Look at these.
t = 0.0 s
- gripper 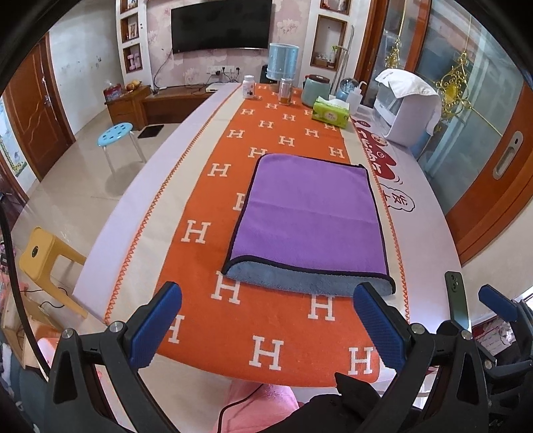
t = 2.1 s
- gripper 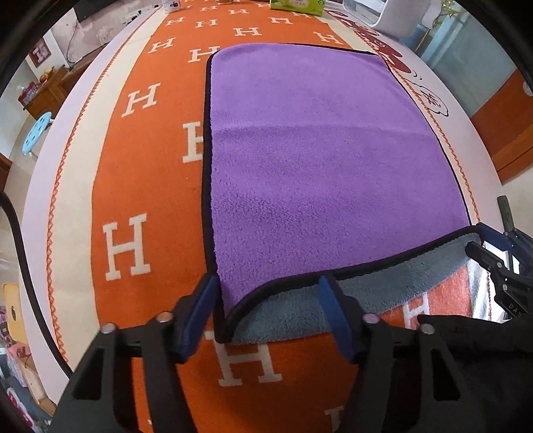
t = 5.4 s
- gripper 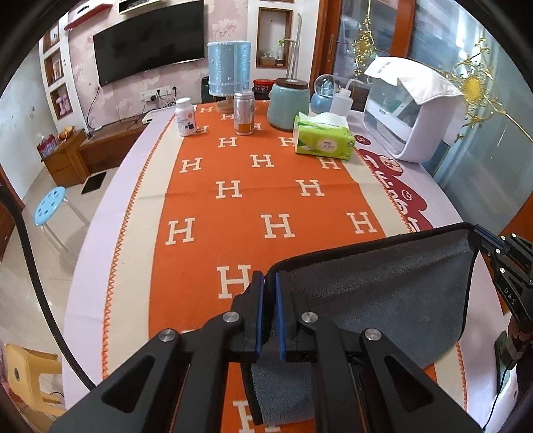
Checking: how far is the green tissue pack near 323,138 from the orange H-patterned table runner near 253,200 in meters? 0.22
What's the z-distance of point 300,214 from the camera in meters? 0.34
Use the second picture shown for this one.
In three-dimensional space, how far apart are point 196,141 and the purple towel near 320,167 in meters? 0.11
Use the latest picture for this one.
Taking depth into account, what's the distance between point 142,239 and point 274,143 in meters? 0.37
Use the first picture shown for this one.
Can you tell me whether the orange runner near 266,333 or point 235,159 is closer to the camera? orange runner near 266,333
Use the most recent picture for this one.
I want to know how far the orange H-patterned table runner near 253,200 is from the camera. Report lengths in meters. 0.35
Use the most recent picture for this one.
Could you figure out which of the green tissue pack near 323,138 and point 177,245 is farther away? green tissue pack near 323,138
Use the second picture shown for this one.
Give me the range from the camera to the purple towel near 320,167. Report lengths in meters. 0.16
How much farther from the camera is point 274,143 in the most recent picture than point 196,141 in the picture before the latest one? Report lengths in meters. 0.31
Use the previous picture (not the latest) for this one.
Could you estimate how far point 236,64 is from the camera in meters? 0.19
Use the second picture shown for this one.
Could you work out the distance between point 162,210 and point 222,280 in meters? 0.07
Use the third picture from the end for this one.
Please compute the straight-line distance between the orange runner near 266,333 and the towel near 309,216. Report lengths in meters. 0.23
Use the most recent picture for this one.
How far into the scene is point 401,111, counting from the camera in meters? 0.41
